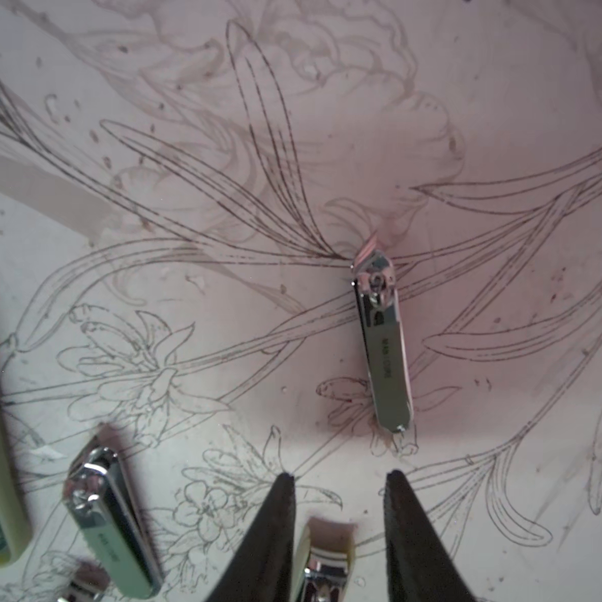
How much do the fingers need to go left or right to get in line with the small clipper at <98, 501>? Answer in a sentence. The lateral shift required before the jaws line up with the small clipper at <98, 501> is 7.3 cm left.
